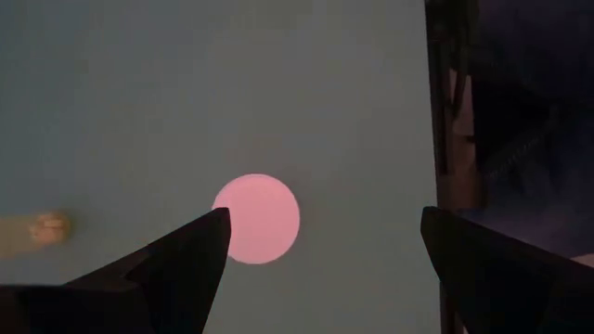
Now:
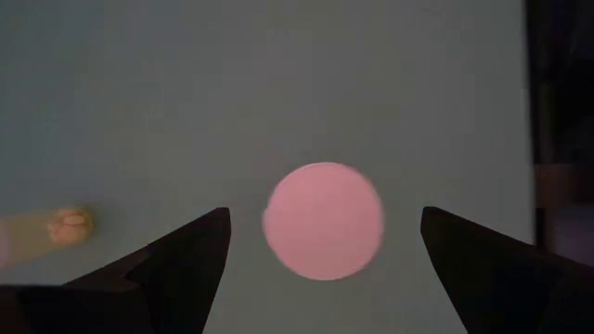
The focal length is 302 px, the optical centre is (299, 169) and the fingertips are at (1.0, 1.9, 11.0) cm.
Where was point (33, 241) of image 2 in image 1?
[16, 243]
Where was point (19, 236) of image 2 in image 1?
[5, 236]
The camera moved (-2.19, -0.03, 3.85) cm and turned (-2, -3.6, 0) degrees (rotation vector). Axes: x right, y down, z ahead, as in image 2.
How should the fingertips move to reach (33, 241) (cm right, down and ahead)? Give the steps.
Same point in image 1: (16, 243)
Lens distortion: small
Without the rotation = (16, 243) rotated by (2, 3.6, 0) degrees = (52, 228)
Parallax in x = 52 − 33 = 19 px
Pixels from centre = 52 − 299 = -247 px
Depth = (focal length × move right − pixels from centre × move ahead) ÷ parallax = (302 × (-2.19) − (-247) × 3.85) ÷ 19 = (-661.38 − (-950.95)) ÷ 19 = 289.57 ÷ 19 = 15.2 cm
Right of the camera ≈ -13.6 cm
Down from the camera ≈ 3.7 cm
From the fingertips = (right, down, depth) − fingertips = (-13.6, 3.7, 15.2) − (1.0, 1.9, 11.0) = (-14.6, 1.8, 4.2) cm
Would the fingertips close on that exact spot? no
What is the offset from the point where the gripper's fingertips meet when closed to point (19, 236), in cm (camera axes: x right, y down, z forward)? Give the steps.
Same point in image 1: (5, 236)
Lens distortion: small
Without the rotation = (5, 236) rotated by (2, 3.6, 0) degrees = (42, 222)
Parallax in x = 42 − 19 = 23 px
Pixels from centre = 42 − 299 = -257 px
Depth = (focal length × move right − pixels from centre × move ahead) ÷ parallax = (302 × (-2.19) − (-257) × 3.85) ÷ 23 = (-661.38 − (-989.45)) ÷ 23 = 328.07 ÷ 23 = 14.3 cm
Right of the camera = (x − centre x) × depth ÷ focal length = (19 − 299) × 14.3 ÷ 302 = -13.3 cm
Down from the camera = (y − centre y) × depth ÷ focal length = (236 − 169) × 14.3 ÷ 302 = 3.2 cm
From the fingertips = (right, down, depth) − fingertips = (-13.3, 3.2, 14.3) − (1.0, 1.9, 11.0) = (-14.3, 1.3, 3.3) cm
Would the fingertips close on that exact spot? no
